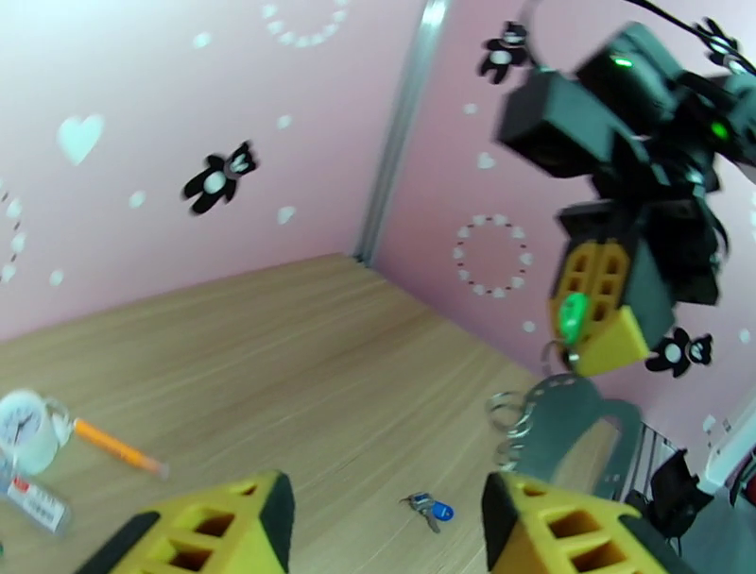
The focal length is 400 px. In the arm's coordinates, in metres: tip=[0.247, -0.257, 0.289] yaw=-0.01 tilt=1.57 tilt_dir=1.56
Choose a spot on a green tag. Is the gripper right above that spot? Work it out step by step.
Green tag: at (573, 308)
Going straight down, the gripper lands: below the picture
Error right in the picture ~ 0.088 m
Error up in the picture ~ 0.099 m
Picture right, in the arm's axes = (cos(yaw), sin(yaw)) = (cos(-0.01), sin(-0.01)) = (1.000, -0.010)
Picture up, in the arm's axes = (-sin(yaw), cos(yaw)) = (0.010, 1.000)
Move = error right * picture right + error up * picture up = 0.088 * (1.000, -0.010) + 0.099 * (0.010, 1.000) = (0.089, 0.098) m
Goal = tip + move = (0.247, -0.257) + (0.089, 0.098) = (0.336, -0.159) m
Distance to move = sqrt(0.089**2 + 0.098**2) = 0.132 m
Lined up (within 0.02 m)? 0.132 >= 0.02, so no
